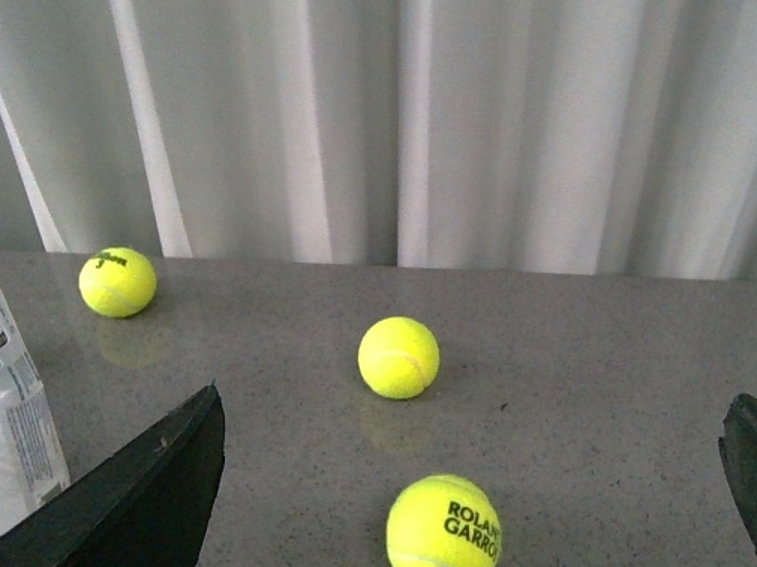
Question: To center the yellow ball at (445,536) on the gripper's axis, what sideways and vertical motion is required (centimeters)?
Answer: right: 0.9 cm and down: 21.7 cm

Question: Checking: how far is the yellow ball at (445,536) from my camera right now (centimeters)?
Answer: 32.4 cm

